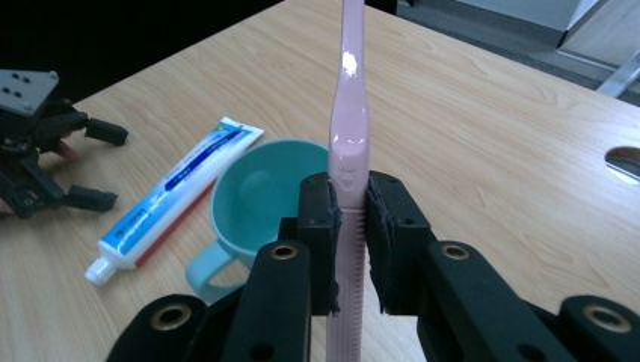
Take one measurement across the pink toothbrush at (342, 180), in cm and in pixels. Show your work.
Actual size ≈ 1.1 cm
Endpoints: (330, 180), (366, 181)
Size in pixels = √((366 − 330)² + (181 − 180)²) = 36 px
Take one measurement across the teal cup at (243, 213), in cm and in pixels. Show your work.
Actual size ≈ 11.2 cm
Endpoints: (189, 283), (302, 139)
Size in pixels = √((302 − 189)² + (283 − 139)²) = 183 px
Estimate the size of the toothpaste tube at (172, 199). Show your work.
Actual size ≈ 20.8 cm
Endpoints: (91, 281), (247, 125)
Size in pixels = √((247 − 91)² + (281 − 125)²) = 221 px
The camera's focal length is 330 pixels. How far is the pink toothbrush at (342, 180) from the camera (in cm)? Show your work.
Depth = focal length × actual size / size in pixels = 330 × 1.1 / 36 = 10.1 cm
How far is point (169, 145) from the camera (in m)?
0.384
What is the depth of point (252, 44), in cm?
50.0
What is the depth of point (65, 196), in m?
0.299
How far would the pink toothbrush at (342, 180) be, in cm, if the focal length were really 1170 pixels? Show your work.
Depth = focal length × actual size / size in pixels = 1170 × 1.1 / 36 = 35.8 cm
